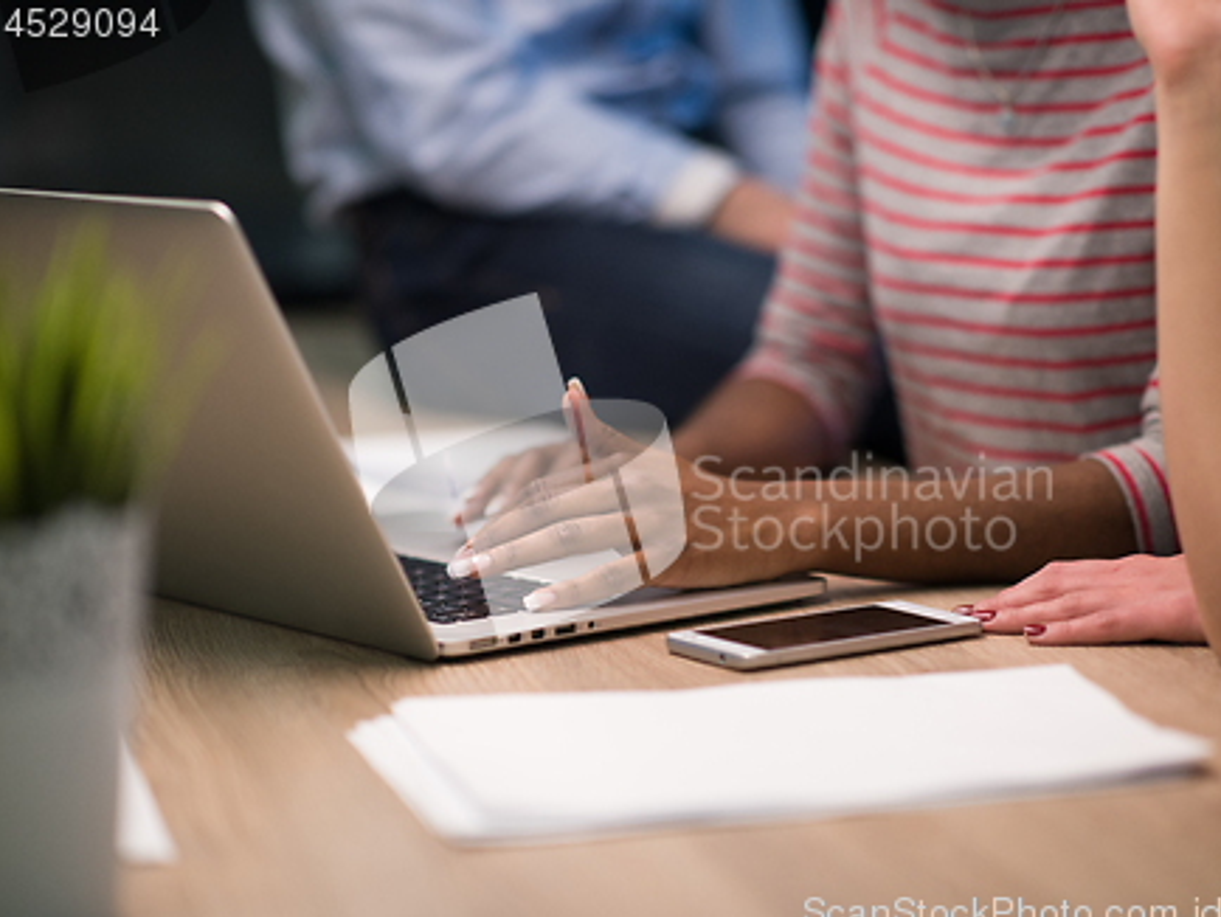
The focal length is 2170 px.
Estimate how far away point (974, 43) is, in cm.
132.2
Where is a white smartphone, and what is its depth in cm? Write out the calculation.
Position in the image: (820, 634)
Opposite edges: (668, 648), (974, 620)
Span in the image = √((974 − 668)² + (648 − 620)²) = 307 px
Actual span ≈ 12.6 cm
Depth = focal length × actual span / span in the image = 2170 × 12.6 / 307 = 89.1 cm
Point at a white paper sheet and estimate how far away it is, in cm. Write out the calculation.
Position in the image: (755, 752)
Opposite edges: (375, 769), (1202, 744)
Span in the image = √((1202 − 375)² + (769 − 744)²) = 827 px
Actual span ≈ 28.8 cm
Depth = focal length × actual span / span in the image = 2170 × 28.8 / 827 = 75.6 cm
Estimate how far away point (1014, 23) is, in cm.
130.1
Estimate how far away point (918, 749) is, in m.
0.76
